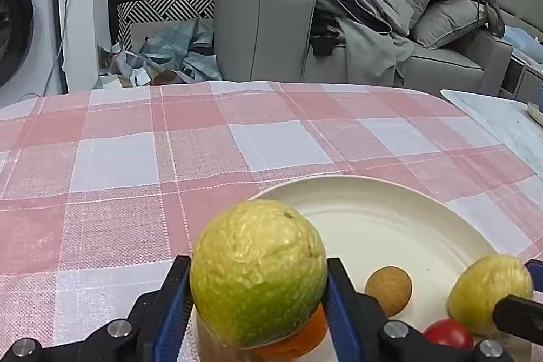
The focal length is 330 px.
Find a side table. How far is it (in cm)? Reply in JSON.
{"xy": [510, 127], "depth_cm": 83.6}
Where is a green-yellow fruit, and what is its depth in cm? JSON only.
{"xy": [259, 273], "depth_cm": 9.9}
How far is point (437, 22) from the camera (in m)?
1.429
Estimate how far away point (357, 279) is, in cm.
21.8
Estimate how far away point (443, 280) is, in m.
0.220
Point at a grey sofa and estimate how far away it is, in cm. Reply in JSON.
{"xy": [265, 27], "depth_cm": 117.1}
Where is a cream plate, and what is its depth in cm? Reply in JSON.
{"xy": [375, 186], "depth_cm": 26.8}
